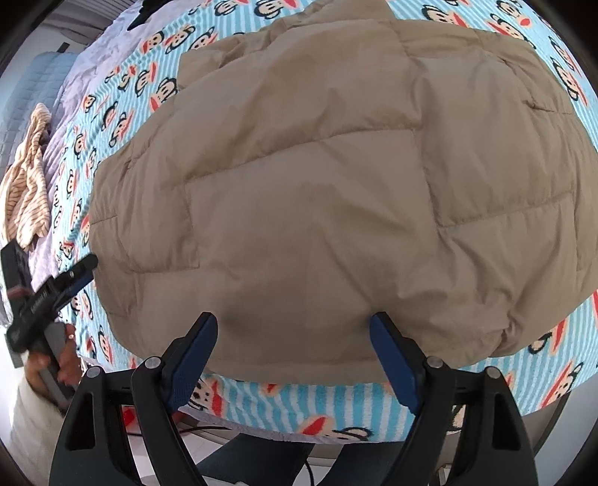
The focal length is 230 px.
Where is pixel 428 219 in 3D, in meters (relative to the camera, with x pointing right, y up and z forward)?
(0.072, 0.019, 0.106)

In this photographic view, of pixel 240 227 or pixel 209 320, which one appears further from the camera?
pixel 240 227

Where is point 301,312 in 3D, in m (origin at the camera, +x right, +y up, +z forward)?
(0.006, -0.034, 0.135)

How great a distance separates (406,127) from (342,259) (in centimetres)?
8.4

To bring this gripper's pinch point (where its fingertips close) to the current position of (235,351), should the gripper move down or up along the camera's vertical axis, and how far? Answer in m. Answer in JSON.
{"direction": "down", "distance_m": 0.038}

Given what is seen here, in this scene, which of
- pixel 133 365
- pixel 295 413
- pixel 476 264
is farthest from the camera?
pixel 133 365

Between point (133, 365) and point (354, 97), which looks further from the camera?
point (133, 365)

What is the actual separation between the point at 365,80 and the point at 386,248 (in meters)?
0.100

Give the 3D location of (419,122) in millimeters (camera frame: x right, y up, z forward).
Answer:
(71, 74, 98)

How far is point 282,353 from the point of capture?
0.494 feet

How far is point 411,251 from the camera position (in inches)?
4.29

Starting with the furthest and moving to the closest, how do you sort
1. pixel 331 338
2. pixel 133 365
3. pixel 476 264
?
pixel 133 365
pixel 331 338
pixel 476 264

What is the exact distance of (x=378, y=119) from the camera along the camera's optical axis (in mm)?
104

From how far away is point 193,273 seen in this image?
0.169 m

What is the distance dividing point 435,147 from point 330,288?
0.099 meters

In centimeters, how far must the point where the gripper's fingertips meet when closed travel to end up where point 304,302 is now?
1.1

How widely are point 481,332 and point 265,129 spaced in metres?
0.184

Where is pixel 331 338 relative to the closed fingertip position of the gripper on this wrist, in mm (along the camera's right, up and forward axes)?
(23, -15, 5)

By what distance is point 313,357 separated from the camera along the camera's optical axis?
0.144 metres

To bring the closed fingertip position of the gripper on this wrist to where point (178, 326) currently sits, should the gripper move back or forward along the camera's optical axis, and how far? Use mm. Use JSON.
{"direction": "forward", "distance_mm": 51}

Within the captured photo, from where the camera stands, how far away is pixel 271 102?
0.123 m

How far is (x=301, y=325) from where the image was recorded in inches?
5.42

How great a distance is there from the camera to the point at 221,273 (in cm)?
15.4

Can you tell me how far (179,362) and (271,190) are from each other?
4.02 inches

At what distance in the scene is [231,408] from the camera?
19.5 cm

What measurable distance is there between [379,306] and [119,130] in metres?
0.439
